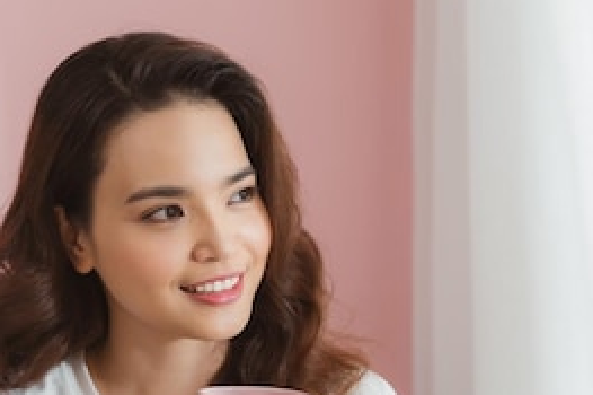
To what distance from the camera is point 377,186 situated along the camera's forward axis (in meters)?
2.14

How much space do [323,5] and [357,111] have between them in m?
0.16

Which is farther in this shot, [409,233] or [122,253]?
[409,233]

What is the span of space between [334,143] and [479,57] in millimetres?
447

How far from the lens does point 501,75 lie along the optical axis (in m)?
1.67

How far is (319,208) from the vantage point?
2.13 metres

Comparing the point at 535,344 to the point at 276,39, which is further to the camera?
the point at 276,39

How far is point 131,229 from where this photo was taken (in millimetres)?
1290

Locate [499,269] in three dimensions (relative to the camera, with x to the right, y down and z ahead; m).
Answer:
(0.23, 0.08, 1.67)

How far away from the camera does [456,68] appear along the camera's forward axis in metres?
1.85

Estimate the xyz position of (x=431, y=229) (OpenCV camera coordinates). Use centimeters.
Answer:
(17, 4, 192)

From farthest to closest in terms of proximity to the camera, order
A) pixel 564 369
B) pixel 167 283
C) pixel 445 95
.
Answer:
1. pixel 445 95
2. pixel 564 369
3. pixel 167 283

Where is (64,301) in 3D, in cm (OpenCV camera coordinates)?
(-23, 10, 144)

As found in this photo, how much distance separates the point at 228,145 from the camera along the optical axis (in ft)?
4.35

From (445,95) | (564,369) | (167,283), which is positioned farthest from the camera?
(445,95)

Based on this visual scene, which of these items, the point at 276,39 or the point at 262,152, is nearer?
the point at 262,152

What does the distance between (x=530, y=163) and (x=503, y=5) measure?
19cm

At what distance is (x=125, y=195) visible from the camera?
1299 millimetres

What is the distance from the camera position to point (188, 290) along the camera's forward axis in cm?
129

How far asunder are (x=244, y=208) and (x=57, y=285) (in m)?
0.22

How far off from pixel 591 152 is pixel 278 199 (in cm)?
34

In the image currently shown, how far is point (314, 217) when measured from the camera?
213 centimetres

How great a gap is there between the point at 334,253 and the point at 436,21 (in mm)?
390
